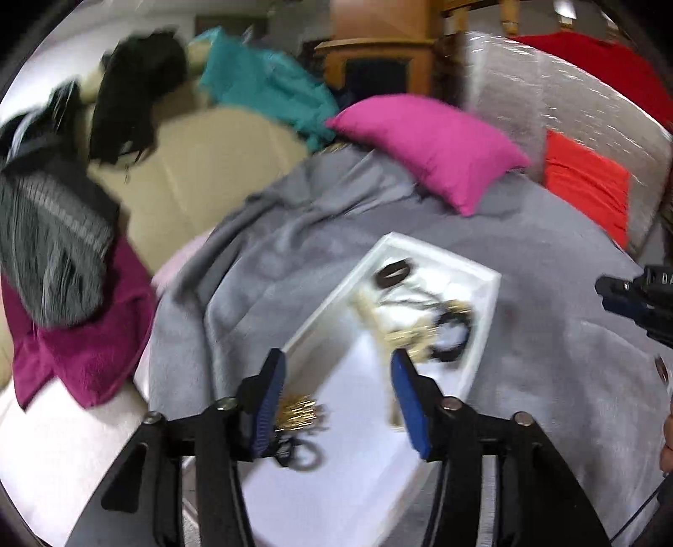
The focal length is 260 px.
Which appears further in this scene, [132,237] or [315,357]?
[132,237]

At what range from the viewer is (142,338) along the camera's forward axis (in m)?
0.27

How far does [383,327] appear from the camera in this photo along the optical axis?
0.22 metres

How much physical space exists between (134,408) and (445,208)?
0.61 meters

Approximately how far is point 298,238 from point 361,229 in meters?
0.10

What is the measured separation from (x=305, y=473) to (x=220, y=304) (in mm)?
197

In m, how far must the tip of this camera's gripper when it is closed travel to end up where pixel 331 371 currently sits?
0.10

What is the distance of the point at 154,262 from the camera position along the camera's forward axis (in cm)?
33.2

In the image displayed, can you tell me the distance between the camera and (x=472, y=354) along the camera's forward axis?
0.18 meters

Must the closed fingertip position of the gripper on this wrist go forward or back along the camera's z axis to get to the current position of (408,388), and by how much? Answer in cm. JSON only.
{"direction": "back", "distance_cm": 4.1}

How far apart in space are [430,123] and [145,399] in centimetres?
65.3

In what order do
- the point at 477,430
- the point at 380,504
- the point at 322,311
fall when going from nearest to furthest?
the point at 477,430, the point at 380,504, the point at 322,311

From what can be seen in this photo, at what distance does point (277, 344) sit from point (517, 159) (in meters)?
0.67

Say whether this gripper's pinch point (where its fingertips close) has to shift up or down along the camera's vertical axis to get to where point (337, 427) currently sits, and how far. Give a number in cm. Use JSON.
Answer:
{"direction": "down", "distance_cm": 7.6}

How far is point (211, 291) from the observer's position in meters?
0.30

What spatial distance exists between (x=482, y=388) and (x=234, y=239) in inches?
15.12

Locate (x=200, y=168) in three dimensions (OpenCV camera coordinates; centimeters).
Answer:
(-24.4, -21.6, 38.0)

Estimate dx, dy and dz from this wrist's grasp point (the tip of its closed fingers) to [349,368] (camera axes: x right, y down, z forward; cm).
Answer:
(1.2, 3.6, 9.3)

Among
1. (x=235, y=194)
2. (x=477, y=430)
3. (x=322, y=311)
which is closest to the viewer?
(x=477, y=430)

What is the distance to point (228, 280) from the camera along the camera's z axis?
0.29 meters

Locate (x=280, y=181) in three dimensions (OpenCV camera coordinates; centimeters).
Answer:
(-11.8, -22.7, 50.2)

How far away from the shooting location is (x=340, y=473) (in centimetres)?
16.0

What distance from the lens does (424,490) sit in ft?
0.46

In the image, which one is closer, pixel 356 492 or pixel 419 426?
pixel 419 426

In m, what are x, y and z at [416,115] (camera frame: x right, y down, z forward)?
(0.162, -0.352, 0.419)

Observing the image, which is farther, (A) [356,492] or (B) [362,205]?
(B) [362,205]

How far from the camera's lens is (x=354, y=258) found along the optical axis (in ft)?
1.12
